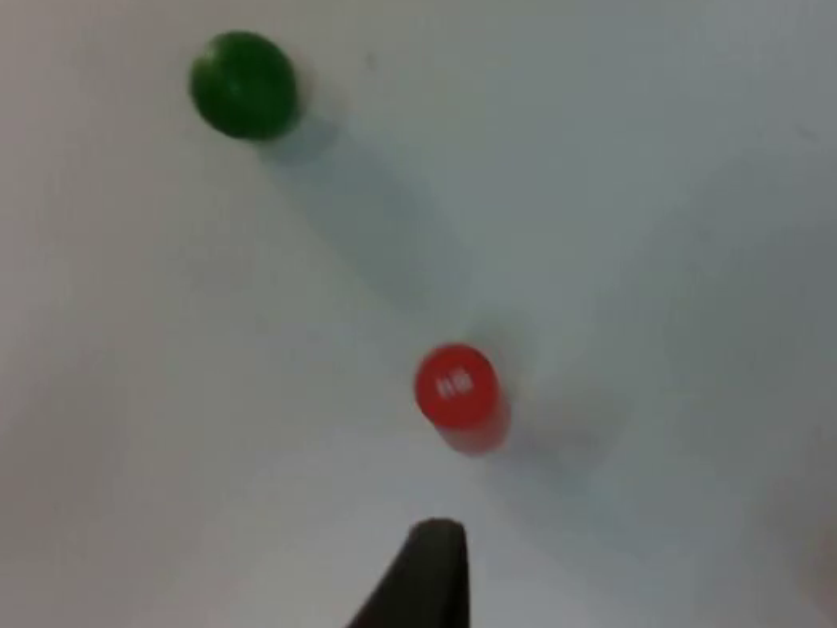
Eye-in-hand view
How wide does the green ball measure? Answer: roughly 4.1 centimeters
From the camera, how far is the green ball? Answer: roughly 38.7 centimeters
